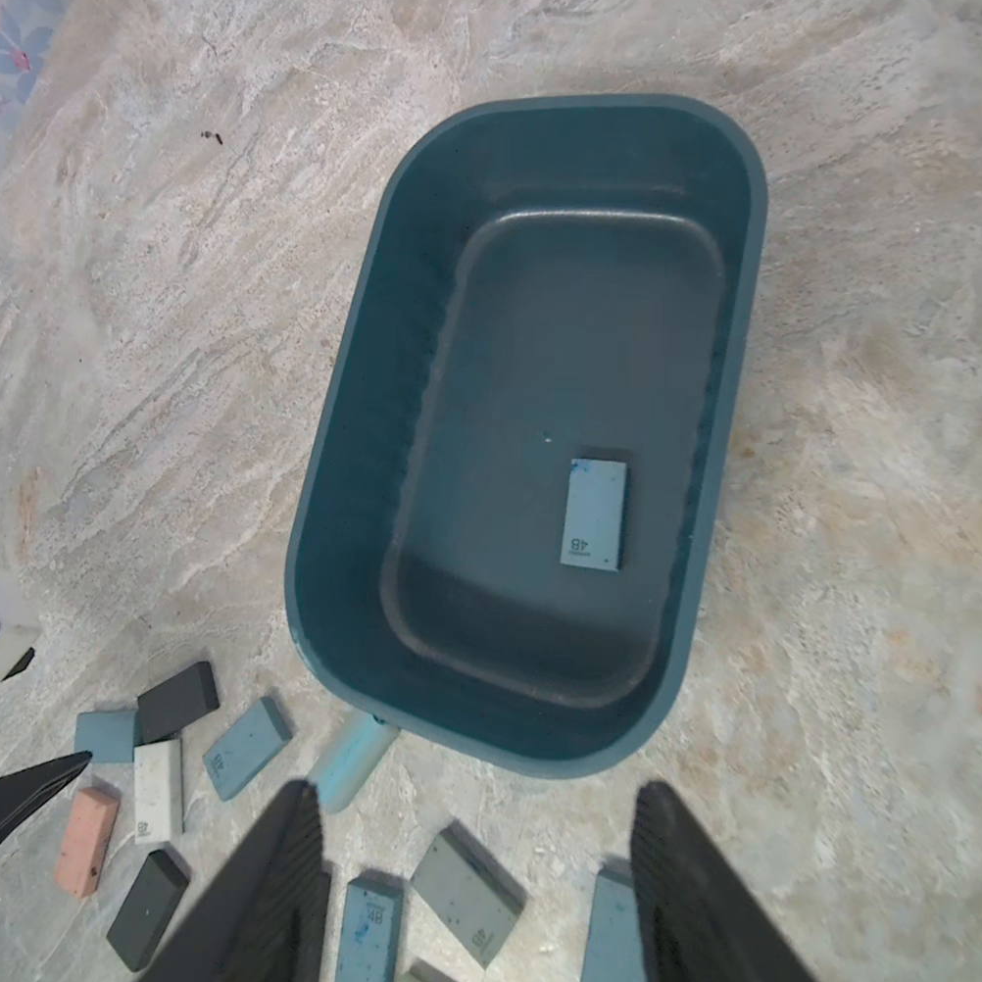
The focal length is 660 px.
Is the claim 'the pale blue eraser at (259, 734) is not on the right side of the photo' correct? yes
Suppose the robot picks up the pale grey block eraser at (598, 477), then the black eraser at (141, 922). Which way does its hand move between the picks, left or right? left
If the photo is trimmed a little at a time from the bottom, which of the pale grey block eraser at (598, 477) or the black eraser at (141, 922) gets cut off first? the black eraser
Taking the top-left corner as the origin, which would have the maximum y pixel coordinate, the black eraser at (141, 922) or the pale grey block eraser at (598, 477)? the black eraser
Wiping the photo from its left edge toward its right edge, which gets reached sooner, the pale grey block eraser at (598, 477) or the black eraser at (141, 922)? the black eraser
